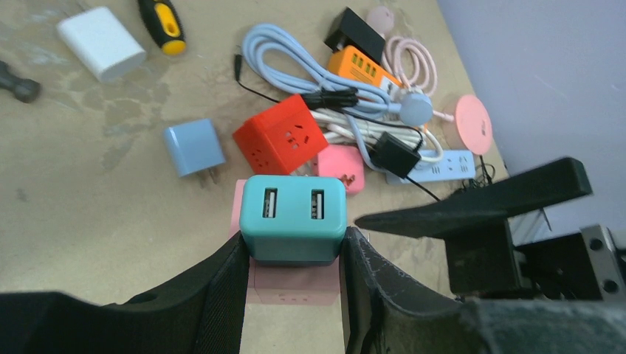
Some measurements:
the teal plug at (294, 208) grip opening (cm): 4.0
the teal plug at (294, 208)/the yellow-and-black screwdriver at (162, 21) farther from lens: yellow-and-black screwdriver
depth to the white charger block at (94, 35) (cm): 24.0
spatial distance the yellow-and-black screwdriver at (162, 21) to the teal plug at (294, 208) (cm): 23.9
